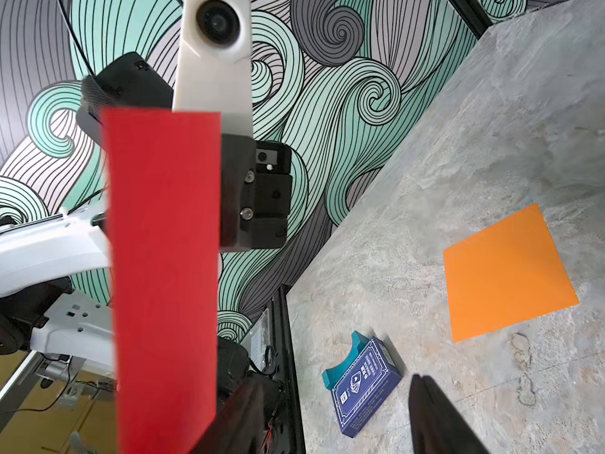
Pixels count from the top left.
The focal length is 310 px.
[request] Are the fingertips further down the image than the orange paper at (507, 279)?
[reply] Yes.
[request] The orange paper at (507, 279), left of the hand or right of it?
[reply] Right.
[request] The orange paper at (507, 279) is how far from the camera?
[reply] 30.3 centimetres.
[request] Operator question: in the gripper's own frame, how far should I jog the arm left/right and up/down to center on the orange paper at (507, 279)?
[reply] Right by 17.1 centimetres and down by 9.5 centimetres.
